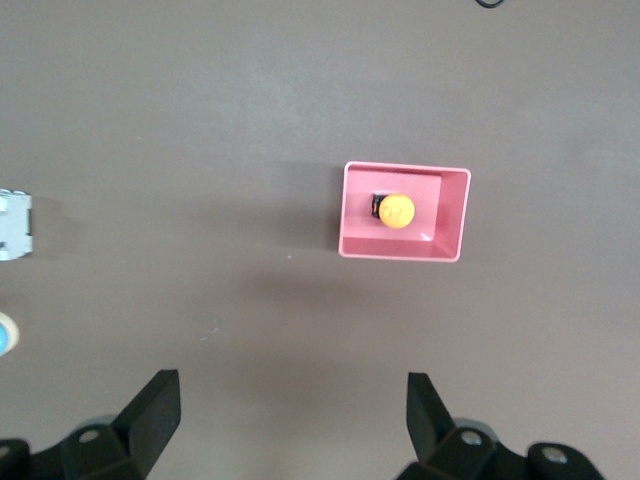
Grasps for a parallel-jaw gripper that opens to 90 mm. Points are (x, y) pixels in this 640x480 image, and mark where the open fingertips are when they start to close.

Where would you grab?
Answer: [[378, 230], [405, 185]]

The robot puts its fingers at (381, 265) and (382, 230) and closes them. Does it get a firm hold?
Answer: No

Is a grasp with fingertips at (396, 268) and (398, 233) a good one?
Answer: Yes

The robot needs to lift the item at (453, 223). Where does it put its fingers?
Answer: [[406, 266], [413, 236]]

